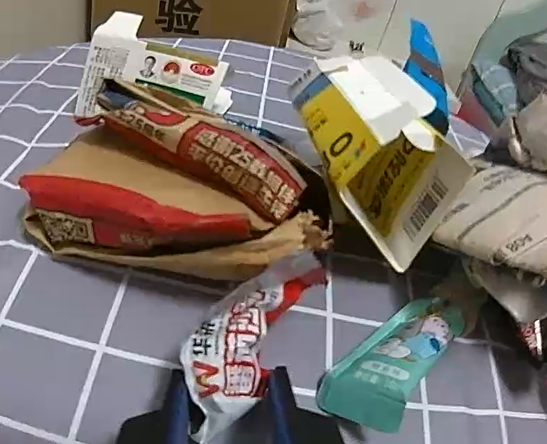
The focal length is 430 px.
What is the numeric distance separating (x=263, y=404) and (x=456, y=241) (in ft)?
0.306

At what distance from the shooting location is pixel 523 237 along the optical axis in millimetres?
135

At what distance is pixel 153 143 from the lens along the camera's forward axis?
0.469 ft

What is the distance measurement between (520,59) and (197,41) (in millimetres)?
1518

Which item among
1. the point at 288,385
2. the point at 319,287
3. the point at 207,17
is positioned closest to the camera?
the point at 288,385

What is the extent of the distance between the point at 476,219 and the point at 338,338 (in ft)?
0.238

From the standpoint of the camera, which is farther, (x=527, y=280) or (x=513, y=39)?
(x=513, y=39)

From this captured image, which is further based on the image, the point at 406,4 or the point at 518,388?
the point at 406,4

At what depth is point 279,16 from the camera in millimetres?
886

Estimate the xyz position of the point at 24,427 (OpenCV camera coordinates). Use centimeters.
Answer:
(-7.2, 5.9, 9.8)

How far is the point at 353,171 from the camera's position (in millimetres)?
144

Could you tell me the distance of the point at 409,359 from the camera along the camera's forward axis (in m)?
0.129

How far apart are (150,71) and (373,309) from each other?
0.156 metres

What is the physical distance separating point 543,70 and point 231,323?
161.1 centimetres

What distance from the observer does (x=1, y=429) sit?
95 mm

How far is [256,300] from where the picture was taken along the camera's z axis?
4.93 inches

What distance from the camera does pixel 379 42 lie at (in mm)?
1565

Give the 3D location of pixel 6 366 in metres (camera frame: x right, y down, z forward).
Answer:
(-0.084, 0.044, 0.110)

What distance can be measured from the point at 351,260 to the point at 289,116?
0.390 feet

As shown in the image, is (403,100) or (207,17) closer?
(403,100)

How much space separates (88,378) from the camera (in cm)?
11.6

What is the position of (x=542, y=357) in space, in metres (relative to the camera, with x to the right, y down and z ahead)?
(0.126, 0.057, 0.161)

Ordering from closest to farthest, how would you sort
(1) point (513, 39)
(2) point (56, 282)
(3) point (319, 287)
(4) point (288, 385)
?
(4) point (288, 385)
(2) point (56, 282)
(3) point (319, 287)
(1) point (513, 39)
